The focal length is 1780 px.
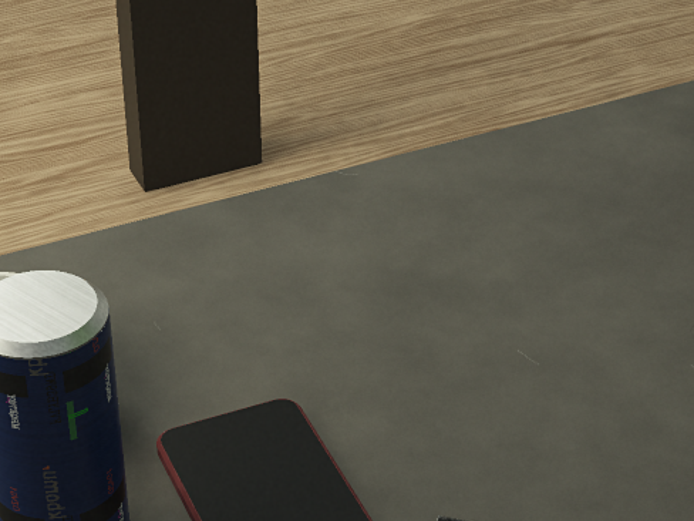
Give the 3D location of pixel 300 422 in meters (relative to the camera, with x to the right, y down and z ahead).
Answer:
(-0.021, 0.074, 0.815)

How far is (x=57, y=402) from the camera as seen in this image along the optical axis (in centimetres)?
67.4

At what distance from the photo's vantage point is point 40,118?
8.559 feet

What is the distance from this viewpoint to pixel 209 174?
247.9 cm

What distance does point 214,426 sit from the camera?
81.3 cm

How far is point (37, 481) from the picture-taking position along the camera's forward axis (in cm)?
69.6

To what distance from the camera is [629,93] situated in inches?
105.33

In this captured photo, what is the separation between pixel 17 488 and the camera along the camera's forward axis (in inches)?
27.60

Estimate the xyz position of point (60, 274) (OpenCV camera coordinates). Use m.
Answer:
(-0.111, 0.005, 0.695)

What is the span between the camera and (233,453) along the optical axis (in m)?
0.798

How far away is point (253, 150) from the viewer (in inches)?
98.01

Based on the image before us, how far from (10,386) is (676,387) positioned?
13.16 inches

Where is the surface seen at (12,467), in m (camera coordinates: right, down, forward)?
(-0.129, 0.080, 0.695)
